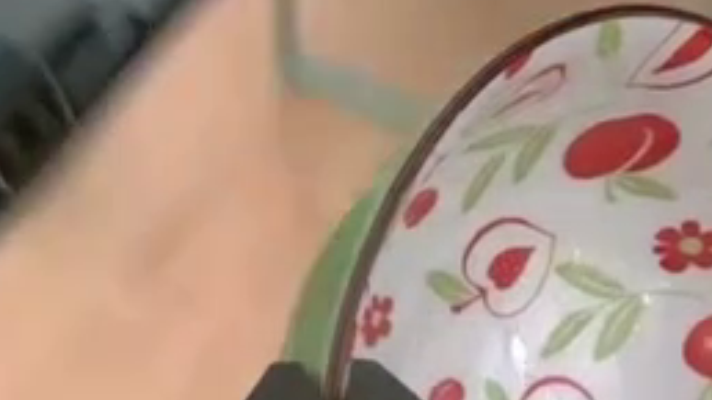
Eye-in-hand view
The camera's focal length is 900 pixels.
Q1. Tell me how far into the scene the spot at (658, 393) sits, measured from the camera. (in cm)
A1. 17.2cm

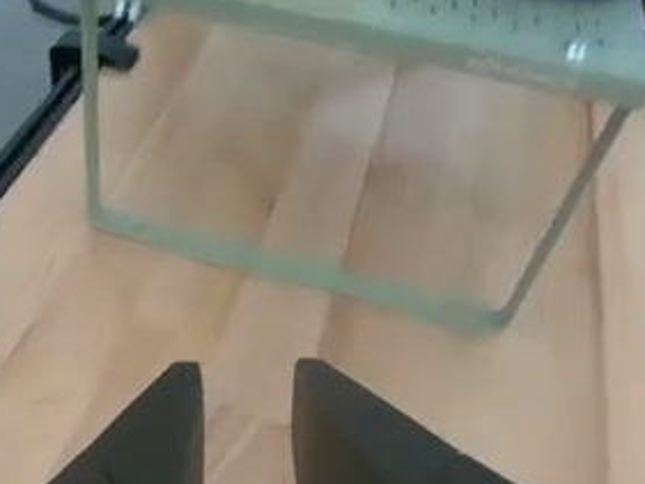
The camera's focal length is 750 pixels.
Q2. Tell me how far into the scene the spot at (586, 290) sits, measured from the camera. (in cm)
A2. 44.6cm

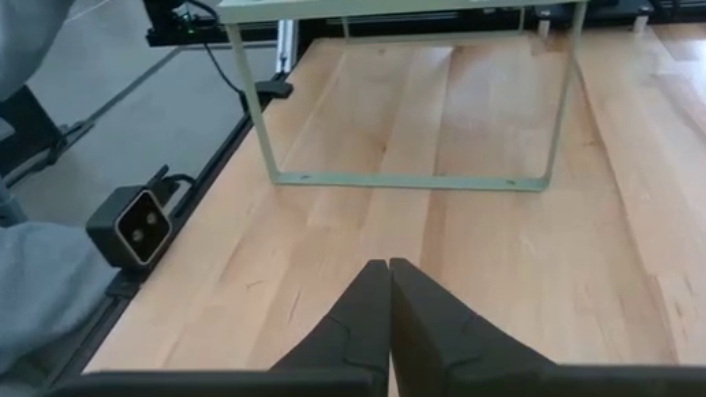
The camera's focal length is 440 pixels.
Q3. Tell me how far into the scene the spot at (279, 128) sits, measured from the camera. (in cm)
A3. 47.1cm

